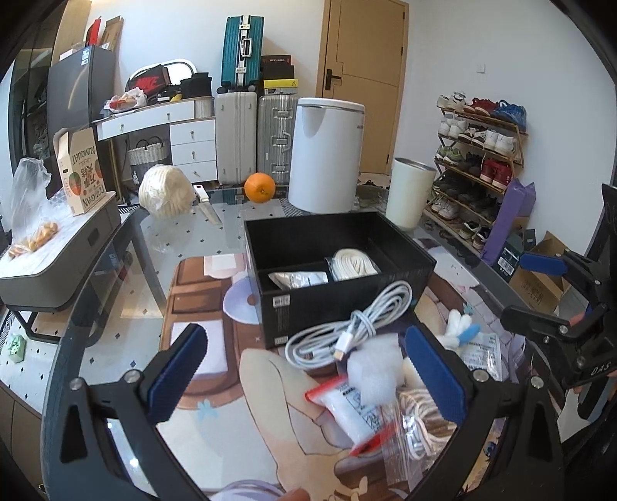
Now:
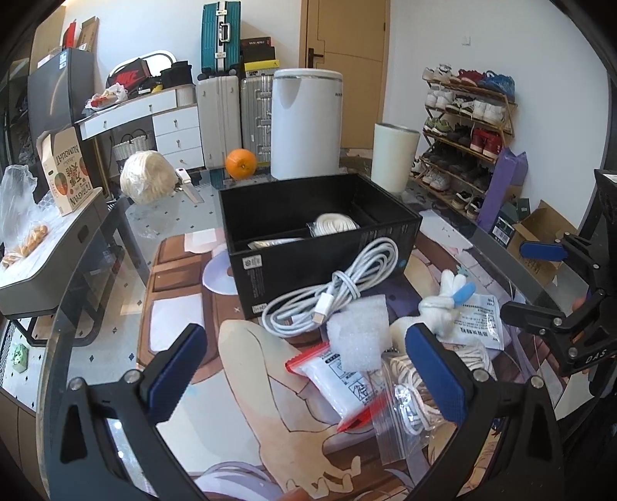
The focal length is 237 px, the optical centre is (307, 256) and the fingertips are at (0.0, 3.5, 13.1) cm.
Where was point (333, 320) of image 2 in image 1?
[352, 358]
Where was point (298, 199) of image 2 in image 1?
[319, 234]
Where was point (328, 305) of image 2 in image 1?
[348, 343]
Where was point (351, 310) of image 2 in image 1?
[368, 348]
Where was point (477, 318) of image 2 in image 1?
[479, 355]
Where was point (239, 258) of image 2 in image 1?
[270, 297]
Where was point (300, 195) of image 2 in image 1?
[321, 231]
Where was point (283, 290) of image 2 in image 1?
[304, 324]
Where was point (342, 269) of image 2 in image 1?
[361, 309]
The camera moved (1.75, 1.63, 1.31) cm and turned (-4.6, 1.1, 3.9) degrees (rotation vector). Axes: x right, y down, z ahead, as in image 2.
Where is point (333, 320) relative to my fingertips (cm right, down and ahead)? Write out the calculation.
Same point in image 1: (352, 358)
Lens distortion: too large to triangulate
Estimated depth ≈ 14.6 cm
Right of the camera ≈ 1.7 cm
Down from the camera ≈ 4.1 cm
From the fingertips = (right, down, depth) − fingertips = (1.7, 4.1, 14.6) − (0.0, 3.5, 13.1) = (1.7, 0.6, 1.5) cm
Between the fingers? maybe
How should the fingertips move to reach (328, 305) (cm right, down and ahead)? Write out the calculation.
Same point in image 1: (348, 343)
Lens distortion: too large to triangulate
Estimated depth ≈ 16.6 cm
Right of the camera = (x − centre x) × depth ÷ focal length = (328 − 307) × 16.6 ÷ 237 = 1.5 cm
Down from the camera = (y − centre y) × depth ÷ focal length = (305 − 256) × 16.6 ÷ 237 = 3.4 cm
From the fingertips = (right, down, depth) − fingertips = (1.5, 3.4, 16.6) − (0.0, 3.5, 13.1) = (1.5, -0.1, 3.5) cm
Between the fingers? no
